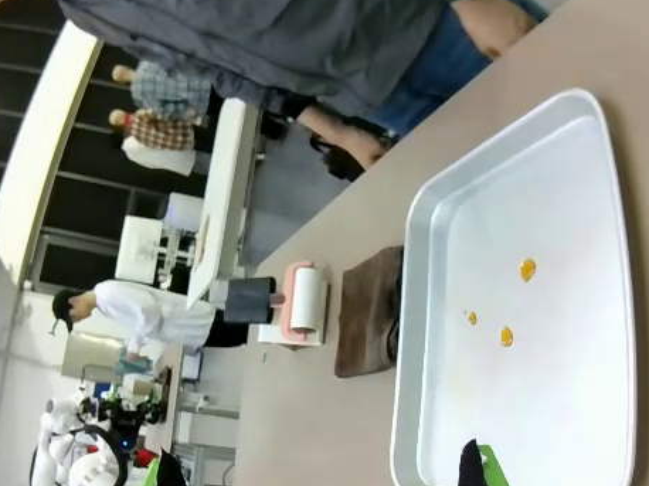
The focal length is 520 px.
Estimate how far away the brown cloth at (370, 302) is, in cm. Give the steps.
Real size ≈ 16.5 cm
Opposite edges: (364, 375), (374, 255)
Size in pixels = √((374 − 364)² + (375 − 255)²) = 120 px
Distance = focal length × real size / size in pixels = 520 × 16.5 / 120 = 71.5 cm
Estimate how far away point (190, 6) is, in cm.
62.8
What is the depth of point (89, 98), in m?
5.904
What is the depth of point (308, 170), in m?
3.402
